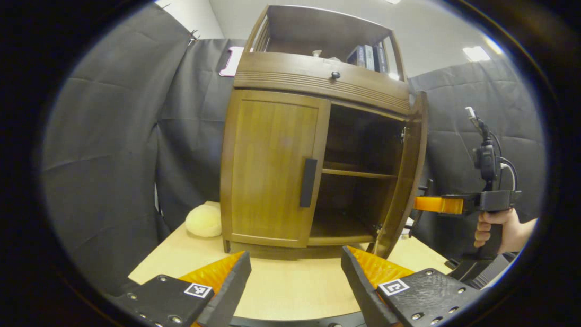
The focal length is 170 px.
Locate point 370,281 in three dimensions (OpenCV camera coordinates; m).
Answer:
(0.048, 0.080, 0.070)

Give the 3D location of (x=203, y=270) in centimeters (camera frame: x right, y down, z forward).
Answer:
(-5.9, 8.1, 8.1)

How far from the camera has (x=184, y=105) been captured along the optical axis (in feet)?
2.319

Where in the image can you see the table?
[293,288]

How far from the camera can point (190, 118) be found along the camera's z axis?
0.727 meters

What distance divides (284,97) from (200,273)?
226 mm

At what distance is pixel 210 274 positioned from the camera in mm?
79

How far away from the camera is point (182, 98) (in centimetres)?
69.8

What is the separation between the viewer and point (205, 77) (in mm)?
709

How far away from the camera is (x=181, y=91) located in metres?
0.688

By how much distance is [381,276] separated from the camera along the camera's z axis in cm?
7.1

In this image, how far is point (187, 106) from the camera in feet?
2.338

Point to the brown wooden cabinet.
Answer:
(325, 81)

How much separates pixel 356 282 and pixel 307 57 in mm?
285
